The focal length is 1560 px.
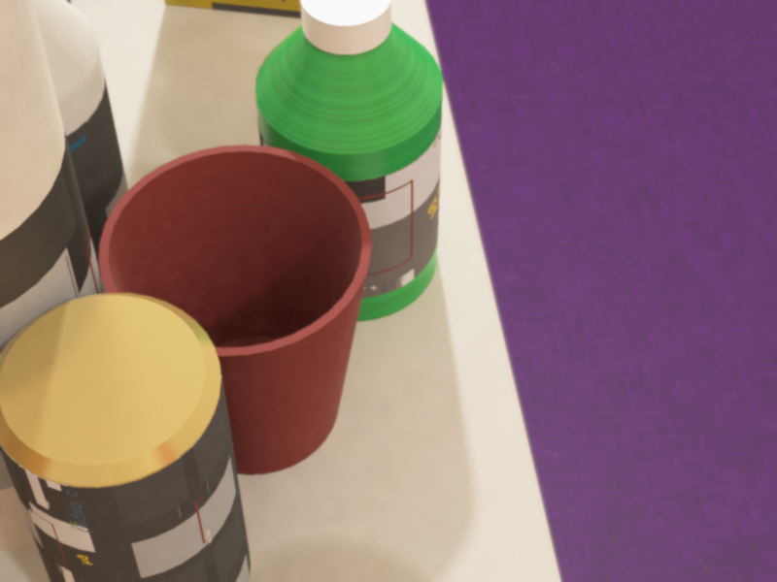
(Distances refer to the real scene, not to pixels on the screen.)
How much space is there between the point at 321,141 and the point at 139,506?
0.151m

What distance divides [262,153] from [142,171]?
134 millimetres

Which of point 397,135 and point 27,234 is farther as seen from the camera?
point 397,135

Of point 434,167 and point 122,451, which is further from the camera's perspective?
point 434,167

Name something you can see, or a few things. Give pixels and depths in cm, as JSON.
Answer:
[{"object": "bottle", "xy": [364, 132], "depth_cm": 52.4}]

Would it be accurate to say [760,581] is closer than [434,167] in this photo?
No

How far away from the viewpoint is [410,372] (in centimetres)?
58.7

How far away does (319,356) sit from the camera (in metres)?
0.501

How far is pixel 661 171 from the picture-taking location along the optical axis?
1690mm

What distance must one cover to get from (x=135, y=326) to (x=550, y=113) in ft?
4.382

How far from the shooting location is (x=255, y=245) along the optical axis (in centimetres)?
56.0

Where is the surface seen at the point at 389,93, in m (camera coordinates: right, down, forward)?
(0.000, -0.066, 0.524)

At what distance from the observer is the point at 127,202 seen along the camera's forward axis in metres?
0.516

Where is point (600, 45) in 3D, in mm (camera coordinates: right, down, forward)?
(246, -286, 1810)

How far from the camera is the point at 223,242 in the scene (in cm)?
55.7

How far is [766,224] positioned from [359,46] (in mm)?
1203

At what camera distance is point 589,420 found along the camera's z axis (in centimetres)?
149.6

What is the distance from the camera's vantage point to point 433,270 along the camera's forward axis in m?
0.613
